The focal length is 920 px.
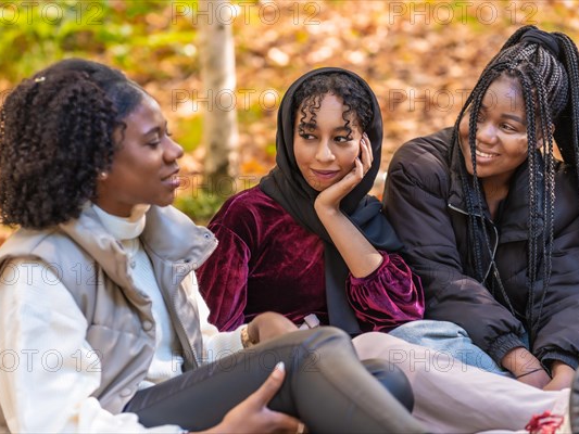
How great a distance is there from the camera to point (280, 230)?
3611 mm

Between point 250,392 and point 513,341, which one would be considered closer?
point 250,392

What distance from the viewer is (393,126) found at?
6.69 m

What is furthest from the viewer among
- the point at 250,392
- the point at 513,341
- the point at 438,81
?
the point at 438,81

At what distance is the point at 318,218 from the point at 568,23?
5253 millimetres

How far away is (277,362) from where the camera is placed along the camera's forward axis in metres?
2.63

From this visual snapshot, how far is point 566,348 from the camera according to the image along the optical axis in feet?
10.8

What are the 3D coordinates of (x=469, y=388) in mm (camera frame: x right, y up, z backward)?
(589, -562, -3009)

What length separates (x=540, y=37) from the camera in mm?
3679

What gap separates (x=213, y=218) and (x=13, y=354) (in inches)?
51.9

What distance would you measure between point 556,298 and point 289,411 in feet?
4.59

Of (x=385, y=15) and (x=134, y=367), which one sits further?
(x=385, y=15)

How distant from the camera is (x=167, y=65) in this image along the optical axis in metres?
7.57

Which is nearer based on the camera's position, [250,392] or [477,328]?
[250,392]

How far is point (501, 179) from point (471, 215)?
0.24m

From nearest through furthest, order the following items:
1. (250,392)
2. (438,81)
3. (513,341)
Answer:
(250,392) → (513,341) → (438,81)

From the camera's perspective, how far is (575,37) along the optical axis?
7.77m

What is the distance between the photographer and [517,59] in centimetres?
360

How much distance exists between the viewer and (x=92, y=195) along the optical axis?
268 centimetres

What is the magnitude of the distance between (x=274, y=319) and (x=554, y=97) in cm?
149

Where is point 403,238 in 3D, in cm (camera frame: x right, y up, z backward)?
(45, -8, -363)

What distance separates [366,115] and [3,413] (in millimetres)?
1682

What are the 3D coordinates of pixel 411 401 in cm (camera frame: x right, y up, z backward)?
(35, -54, -268)
